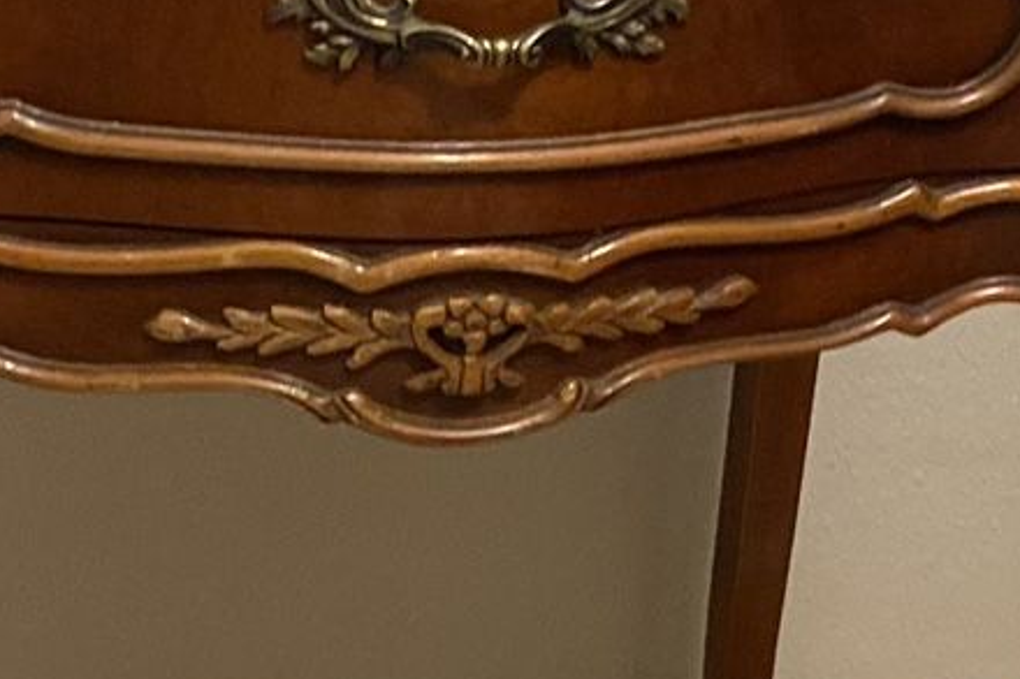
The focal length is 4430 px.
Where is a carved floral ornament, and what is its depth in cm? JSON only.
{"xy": [446, 330], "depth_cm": 112.6}
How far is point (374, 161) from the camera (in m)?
1.100
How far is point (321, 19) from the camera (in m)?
1.080
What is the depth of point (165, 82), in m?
1.094
